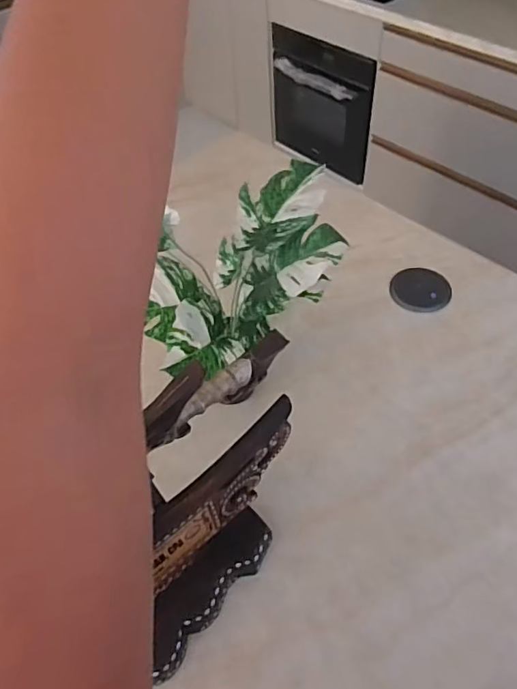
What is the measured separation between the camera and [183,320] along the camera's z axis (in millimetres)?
661

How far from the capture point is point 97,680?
0.14 metres

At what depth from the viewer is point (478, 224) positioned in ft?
6.43

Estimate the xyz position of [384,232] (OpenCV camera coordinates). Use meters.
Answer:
(0.269, -0.240, 1.152)

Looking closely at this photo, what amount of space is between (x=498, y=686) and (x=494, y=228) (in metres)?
1.63

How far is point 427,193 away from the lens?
206.4cm

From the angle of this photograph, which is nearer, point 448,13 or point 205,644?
point 205,644

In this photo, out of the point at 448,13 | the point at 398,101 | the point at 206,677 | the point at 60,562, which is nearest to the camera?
the point at 60,562

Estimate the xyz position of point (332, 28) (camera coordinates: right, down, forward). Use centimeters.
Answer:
(28.5, -121.9, 207.6)

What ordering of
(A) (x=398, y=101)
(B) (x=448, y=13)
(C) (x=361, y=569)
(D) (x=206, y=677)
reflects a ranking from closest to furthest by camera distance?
(D) (x=206, y=677)
(C) (x=361, y=569)
(B) (x=448, y=13)
(A) (x=398, y=101)

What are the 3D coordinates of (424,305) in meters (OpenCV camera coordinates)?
(0.311, -0.074, 1.010)

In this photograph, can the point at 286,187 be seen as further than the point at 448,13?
No

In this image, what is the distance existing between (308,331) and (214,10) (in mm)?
2133

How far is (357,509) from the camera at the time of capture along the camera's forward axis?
2.514 feet

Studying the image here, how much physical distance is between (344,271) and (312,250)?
414 mm

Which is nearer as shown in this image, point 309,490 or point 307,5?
point 309,490

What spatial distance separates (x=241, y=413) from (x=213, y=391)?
274mm

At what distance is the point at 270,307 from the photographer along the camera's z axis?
698 mm

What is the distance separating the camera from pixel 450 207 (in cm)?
201.6

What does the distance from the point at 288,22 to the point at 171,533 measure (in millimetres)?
2206

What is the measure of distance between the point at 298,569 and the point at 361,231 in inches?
28.94

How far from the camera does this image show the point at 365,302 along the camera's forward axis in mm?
1034

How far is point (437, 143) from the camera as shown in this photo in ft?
6.59
